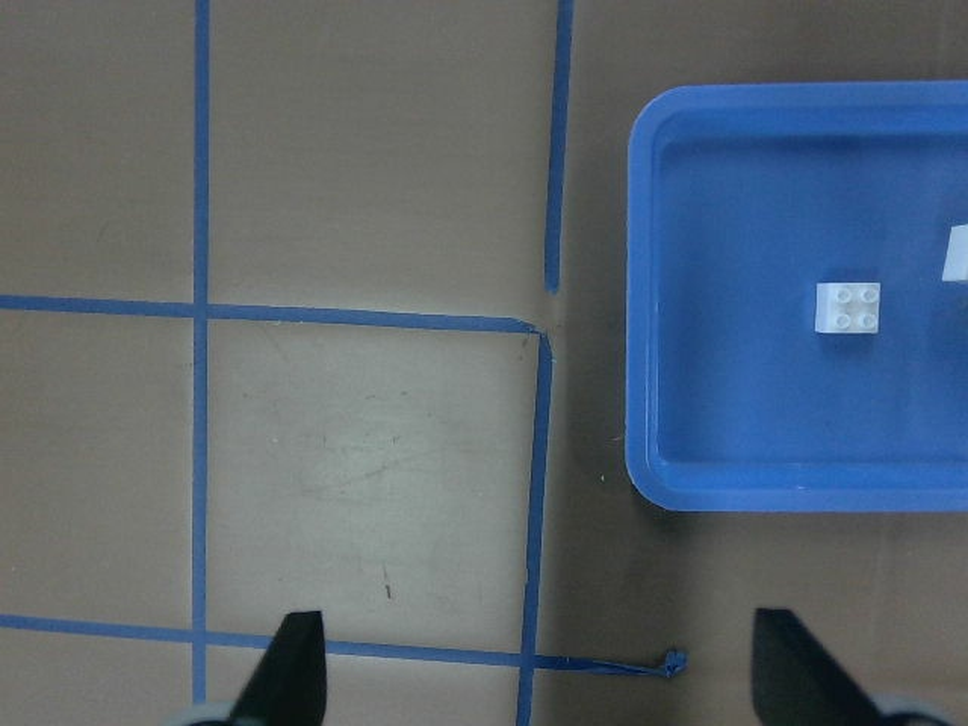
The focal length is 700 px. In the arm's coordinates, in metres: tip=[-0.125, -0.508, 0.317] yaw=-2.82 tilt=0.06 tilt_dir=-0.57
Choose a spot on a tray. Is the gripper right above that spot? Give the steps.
Tray: at (787, 425)
Going straight down, the gripper lands at: (529, 418)
Error right in the image: about 0.175 m
Error up in the image: about -0.007 m
Image right, in the arm's axes = (cos(yaw), sin(yaw)) = (cos(-2.82), sin(-2.82)) = (-0.949, -0.316)
Image up, in the arm's axes = (-sin(yaw), cos(yaw)) = (0.316, -0.949)
Move = error right * image right + error up * image up = 0.175 * (-0.949, -0.316) + (-0.007) * (0.316, -0.949) = (-0.168, -0.049) m
New position = tip + move = (-0.125, -0.508) + (-0.168, -0.049) = (-0.293, -0.557) m
Length of the move = sqrt((-0.168)^2 + (-0.049)^2) = 0.175 m
Lined up (within 0.02 m)? 0.175 >= 0.02, so no
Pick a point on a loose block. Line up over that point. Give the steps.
Loose block: at (847, 307)
Going straight down, the gripper lands at: (529, 418)
Error right in the image: about 0.203 m
Error up in the image: about 0.071 m
Image right, in the arm's axes = (cos(yaw), sin(yaw)) = (cos(-2.82), sin(-2.82)) = (-0.949, -0.316)
Image up, in the arm's axes = (-sin(yaw), cos(yaw)) = (0.316, -0.949)
Move = error right * image right + error up * image up = 0.203 * (-0.949, -0.316) + 0.071 * (0.316, -0.949) = (-0.170, -0.132) m
New position = tip + move = (-0.125, -0.508) + (-0.170, -0.132) = (-0.295, -0.640) m
Length of the move = sqrt((-0.170)^2 + (-0.132)^2) = 0.215 m
Lined up before the move (within 0.02 m)? 0.215 >= 0.02, so no
